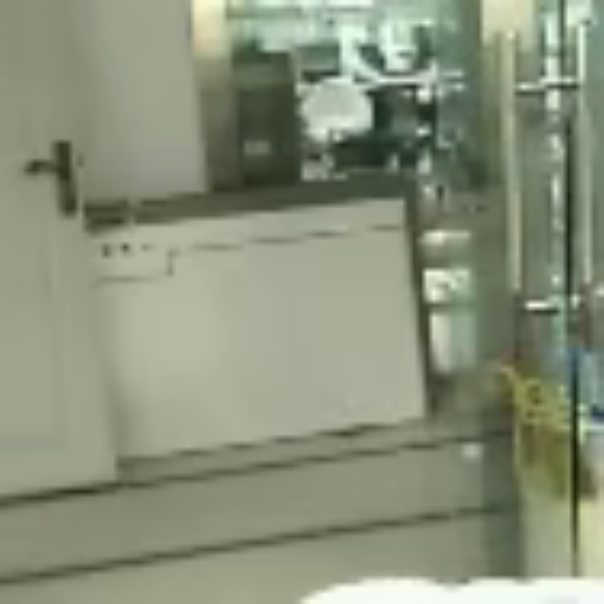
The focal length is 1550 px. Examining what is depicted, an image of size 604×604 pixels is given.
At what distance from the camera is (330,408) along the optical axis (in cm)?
187.1

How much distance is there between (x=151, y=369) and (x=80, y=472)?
0.147 m

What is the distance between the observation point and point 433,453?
1901 millimetres

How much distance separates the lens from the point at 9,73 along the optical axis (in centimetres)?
172.3

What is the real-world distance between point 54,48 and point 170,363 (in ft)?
1.229

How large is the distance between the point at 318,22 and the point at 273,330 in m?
0.356

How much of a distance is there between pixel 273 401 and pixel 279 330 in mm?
86

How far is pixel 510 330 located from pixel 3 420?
0.621m

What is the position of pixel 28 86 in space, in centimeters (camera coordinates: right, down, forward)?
(-29.7, -23.3, 172.9)

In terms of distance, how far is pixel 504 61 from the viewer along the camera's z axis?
1.855 metres

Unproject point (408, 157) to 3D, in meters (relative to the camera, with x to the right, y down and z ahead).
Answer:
(0.125, -0.169, 1.841)

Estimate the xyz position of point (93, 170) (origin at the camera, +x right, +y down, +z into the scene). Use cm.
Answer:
(-23.3, -14.6, 175.9)

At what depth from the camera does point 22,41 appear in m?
1.722

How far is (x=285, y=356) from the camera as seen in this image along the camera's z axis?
1848 millimetres

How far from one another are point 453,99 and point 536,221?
182mm

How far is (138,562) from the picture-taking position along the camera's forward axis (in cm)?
184.4

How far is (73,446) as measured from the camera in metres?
1.804

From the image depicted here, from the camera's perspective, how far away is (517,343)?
1909 millimetres
